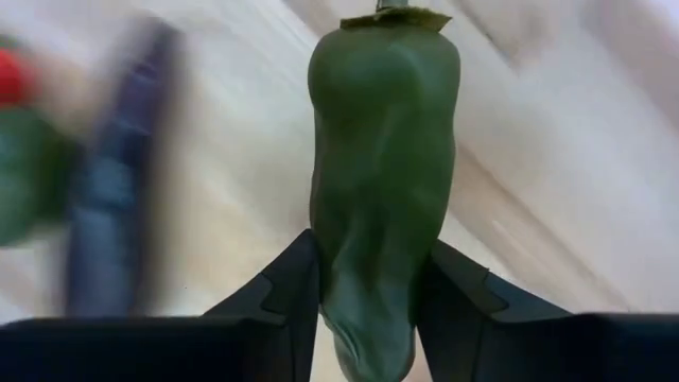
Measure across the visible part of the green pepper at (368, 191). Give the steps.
Real size ≈ 3.4 cm
Edges: (311, 191), (449, 191)
Size in pixels = 449 − 311 = 138 px
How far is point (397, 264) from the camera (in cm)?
8.5
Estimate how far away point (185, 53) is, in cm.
15.5
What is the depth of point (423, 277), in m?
0.086
